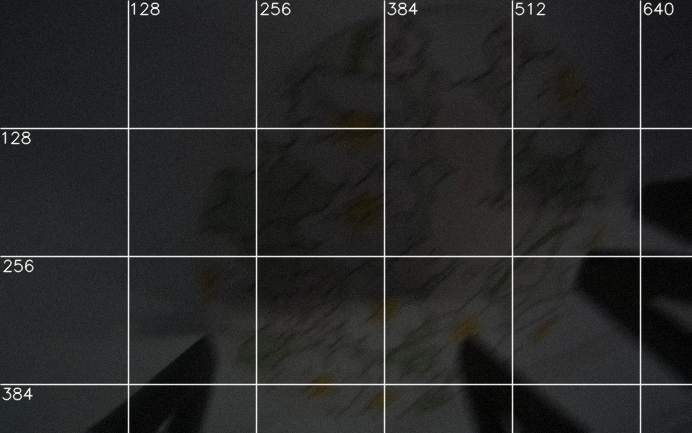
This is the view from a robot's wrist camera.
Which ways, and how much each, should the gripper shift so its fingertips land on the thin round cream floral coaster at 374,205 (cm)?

1.2 to the right / 4.8 up / 2.2 forward

